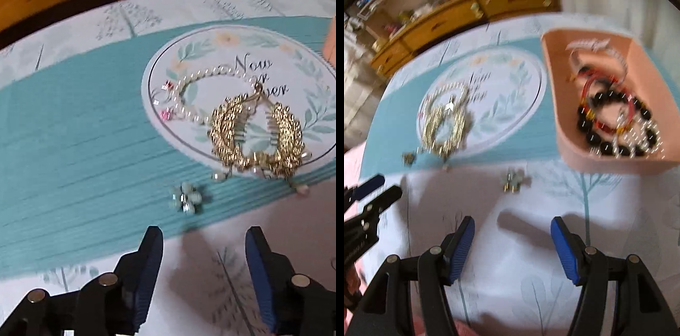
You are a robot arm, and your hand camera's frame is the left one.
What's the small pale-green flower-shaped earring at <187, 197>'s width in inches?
Around 0.8 inches
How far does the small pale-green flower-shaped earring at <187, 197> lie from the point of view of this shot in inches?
Around 6.5 inches
